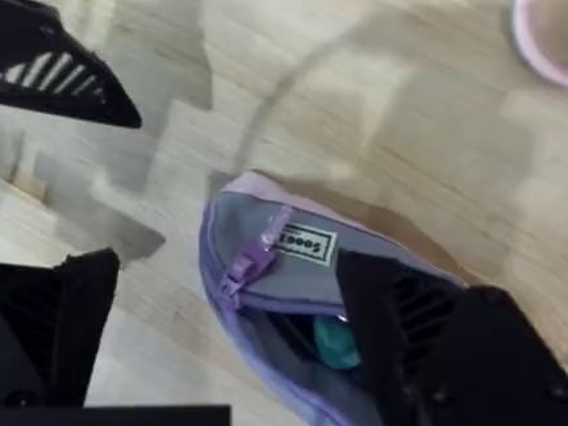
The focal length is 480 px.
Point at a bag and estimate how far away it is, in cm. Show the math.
Pixel: (275, 237)
Opposite edges: (272, 387), (354, 223)
Span in the image = √((354 - 272)² + (387 - 223)²) = 183 px
Actual span ≈ 10.3 cm
Distance from the camera = focal length · actual span / span in the image = 480 · 10.3 / 183 = 27.0 cm
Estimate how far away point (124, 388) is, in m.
0.401
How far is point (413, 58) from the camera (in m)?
0.281
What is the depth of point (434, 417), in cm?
10.1
